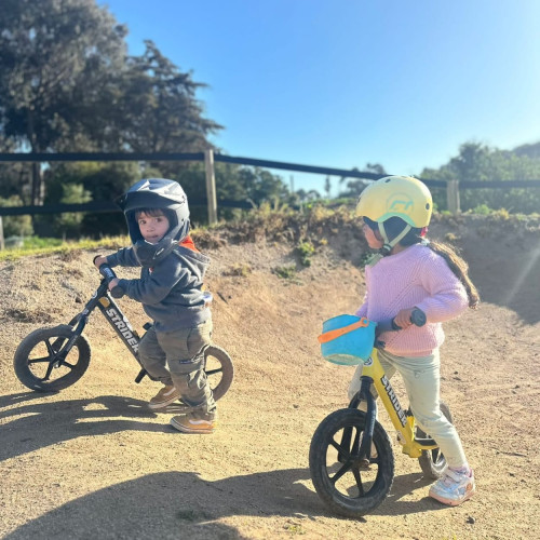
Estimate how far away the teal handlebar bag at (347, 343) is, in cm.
283.0
